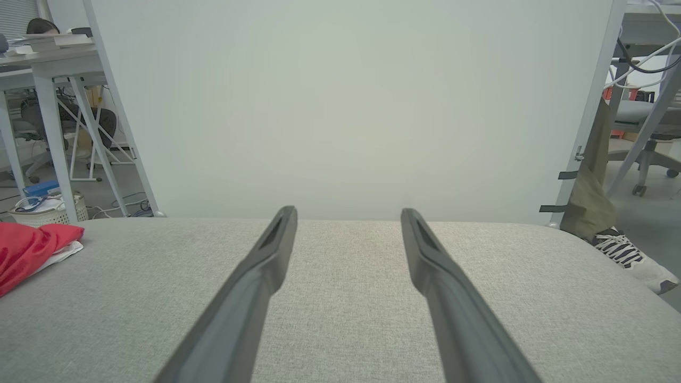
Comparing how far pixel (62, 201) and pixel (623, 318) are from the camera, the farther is pixel (62, 201).
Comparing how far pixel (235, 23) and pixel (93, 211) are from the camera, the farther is pixel (93, 211).
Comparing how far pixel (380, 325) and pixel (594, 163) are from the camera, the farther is pixel (594, 163).
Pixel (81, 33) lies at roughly 72.6 cm from the camera.
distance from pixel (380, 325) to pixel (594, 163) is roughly 98.1 cm
